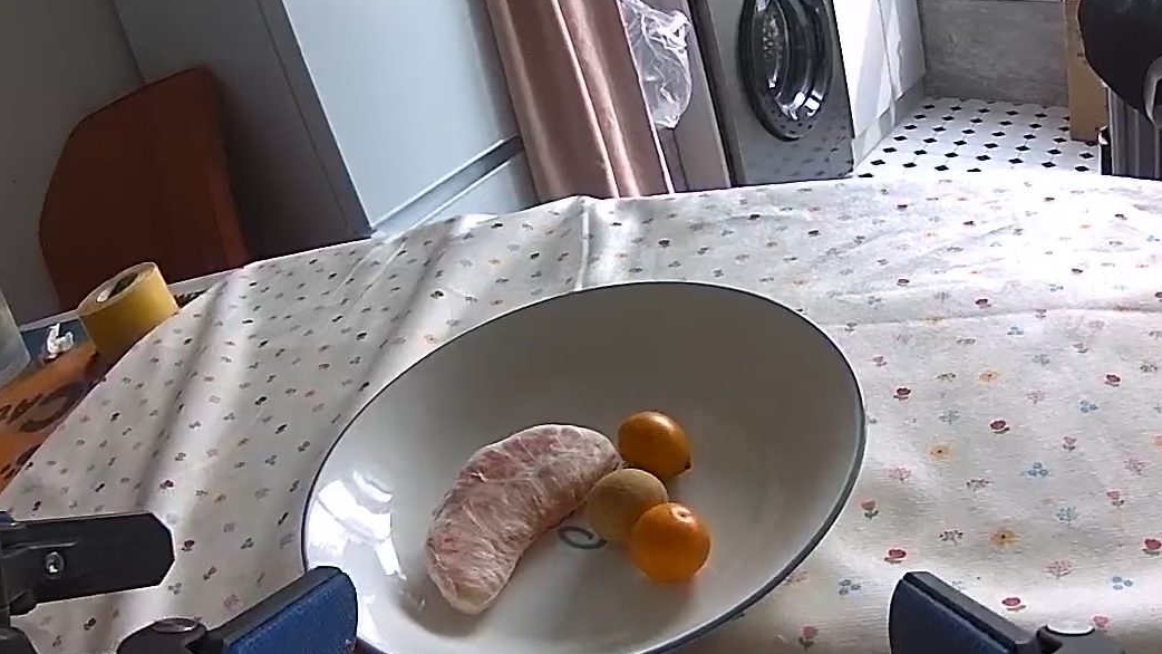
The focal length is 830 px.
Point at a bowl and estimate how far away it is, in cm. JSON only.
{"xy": [759, 387], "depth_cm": 32.3}
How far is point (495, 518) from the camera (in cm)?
29.8
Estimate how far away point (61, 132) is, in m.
1.17
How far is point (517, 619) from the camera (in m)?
0.27
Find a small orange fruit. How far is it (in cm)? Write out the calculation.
Pixel: (673, 544)
Edges: (640, 515), (696, 571)
Span in the image = sqrt((696 - 640)**2 + (571 - 515)**2) = 79 px
Actual span ~ 2.6 cm
Distance = focal length * actual span / span in the image = 830 * 2.6 / 79 = 27.3 cm
